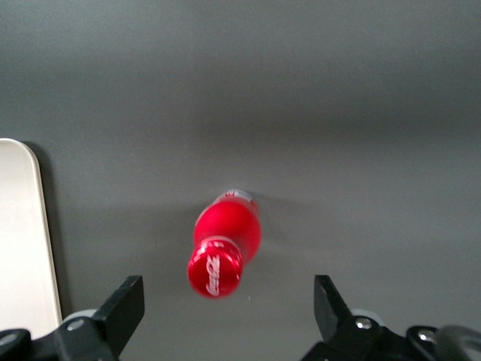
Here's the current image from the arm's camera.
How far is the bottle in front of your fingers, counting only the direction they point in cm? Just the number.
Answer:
3.6
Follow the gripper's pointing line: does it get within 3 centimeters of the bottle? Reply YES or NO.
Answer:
YES.
